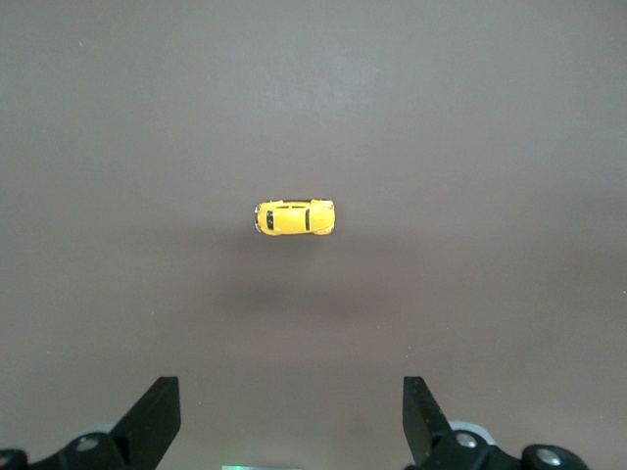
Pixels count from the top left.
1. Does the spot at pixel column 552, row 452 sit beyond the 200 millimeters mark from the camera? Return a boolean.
false
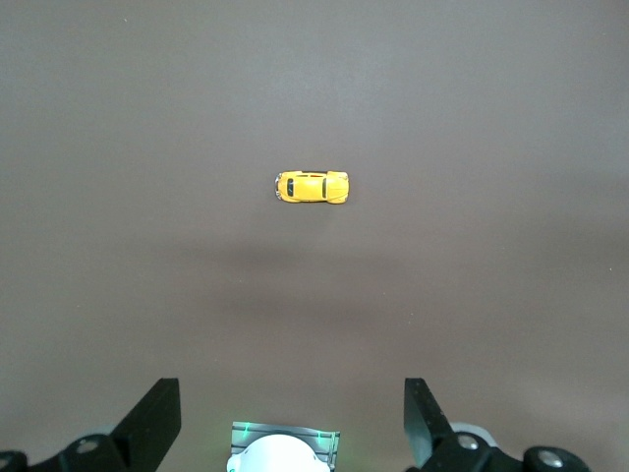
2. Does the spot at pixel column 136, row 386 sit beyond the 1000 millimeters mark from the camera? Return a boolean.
false
